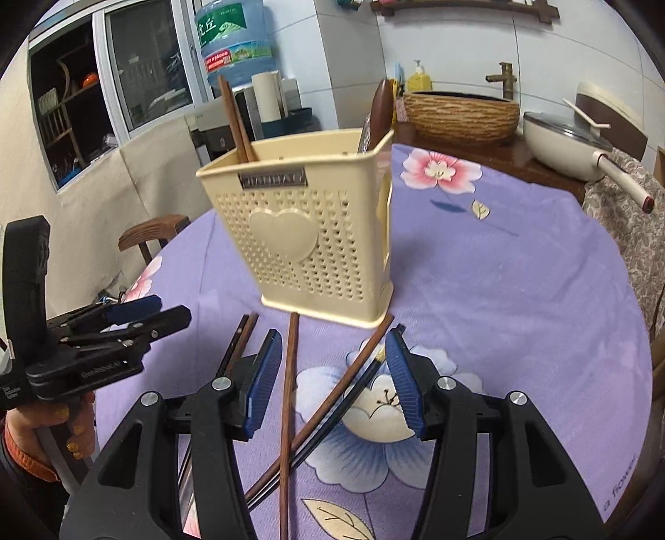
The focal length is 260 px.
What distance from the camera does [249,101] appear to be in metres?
0.660

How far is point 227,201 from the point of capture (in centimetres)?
17.8

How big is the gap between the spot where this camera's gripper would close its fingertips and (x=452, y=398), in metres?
0.072

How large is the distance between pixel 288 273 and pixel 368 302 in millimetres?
72

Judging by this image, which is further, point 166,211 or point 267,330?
point 166,211

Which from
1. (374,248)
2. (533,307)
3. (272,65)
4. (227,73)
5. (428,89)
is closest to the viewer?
(374,248)

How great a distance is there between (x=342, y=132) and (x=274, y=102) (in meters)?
0.644

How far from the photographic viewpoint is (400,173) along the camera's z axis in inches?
17.56

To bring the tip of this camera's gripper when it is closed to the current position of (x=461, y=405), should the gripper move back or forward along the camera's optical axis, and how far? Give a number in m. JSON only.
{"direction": "back", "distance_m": 0.066}

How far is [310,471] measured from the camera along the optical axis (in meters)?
0.137

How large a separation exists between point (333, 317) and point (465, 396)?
0.567ft

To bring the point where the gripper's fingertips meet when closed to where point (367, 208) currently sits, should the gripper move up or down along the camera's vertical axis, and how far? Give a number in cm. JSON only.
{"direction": "up", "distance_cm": 7.1}

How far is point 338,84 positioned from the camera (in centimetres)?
72.9

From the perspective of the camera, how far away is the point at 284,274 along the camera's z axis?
21.9cm

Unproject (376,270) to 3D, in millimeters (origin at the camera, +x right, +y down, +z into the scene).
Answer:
(32, 2, 183)

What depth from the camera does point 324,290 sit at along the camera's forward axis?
213 mm

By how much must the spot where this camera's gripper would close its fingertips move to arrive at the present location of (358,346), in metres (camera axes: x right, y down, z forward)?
(0.022, 0.031, 0.083)

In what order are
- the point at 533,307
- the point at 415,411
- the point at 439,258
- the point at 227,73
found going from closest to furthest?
1. the point at 415,411
2. the point at 533,307
3. the point at 439,258
4. the point at 227,73

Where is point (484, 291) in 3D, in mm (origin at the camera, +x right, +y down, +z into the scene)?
(153, 24, 224)

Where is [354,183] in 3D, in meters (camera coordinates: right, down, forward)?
(0.012, -0.046, 0.132)

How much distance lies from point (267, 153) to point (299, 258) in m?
0.106

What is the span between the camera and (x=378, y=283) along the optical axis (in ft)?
0.639

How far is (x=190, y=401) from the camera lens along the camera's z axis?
0.070 metres

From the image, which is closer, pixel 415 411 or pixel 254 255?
pixel 415 411

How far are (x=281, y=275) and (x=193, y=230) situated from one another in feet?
1.058

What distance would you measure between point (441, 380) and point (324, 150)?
18.4cm

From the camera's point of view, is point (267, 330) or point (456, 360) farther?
point (267, 330)
